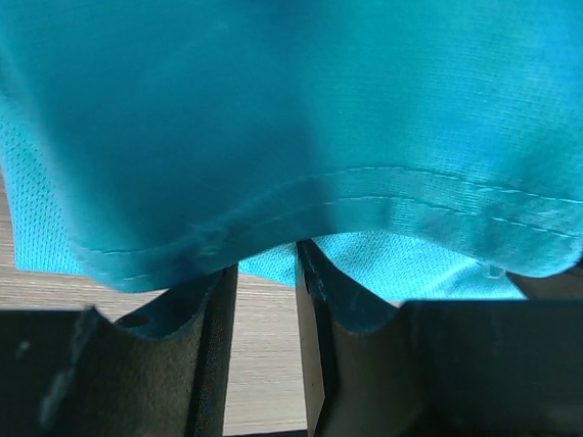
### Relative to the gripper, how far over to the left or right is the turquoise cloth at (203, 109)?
Close to 15 millimeters left.

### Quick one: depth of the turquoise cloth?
Approximately 100 millimeters.

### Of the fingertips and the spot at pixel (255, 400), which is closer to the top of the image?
The fingertips are nearer the top of the image than the spot at pixel (255, 400).

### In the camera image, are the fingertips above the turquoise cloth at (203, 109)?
No.

